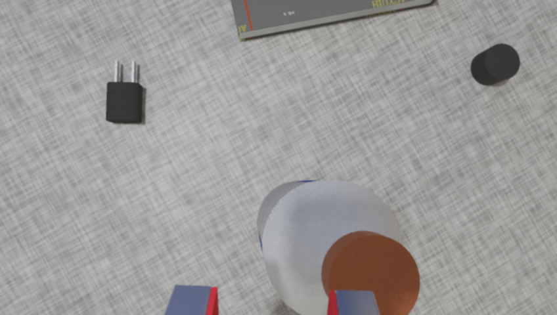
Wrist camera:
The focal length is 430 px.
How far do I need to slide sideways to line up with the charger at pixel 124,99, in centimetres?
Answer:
left: 11.8
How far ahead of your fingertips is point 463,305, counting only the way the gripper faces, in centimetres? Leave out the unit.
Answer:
18.1
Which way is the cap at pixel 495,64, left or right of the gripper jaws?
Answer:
right
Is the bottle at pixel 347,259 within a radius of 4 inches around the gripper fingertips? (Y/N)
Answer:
Y
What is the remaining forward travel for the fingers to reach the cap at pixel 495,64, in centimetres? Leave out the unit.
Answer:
26.7
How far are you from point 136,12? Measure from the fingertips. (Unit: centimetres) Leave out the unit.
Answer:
31.0
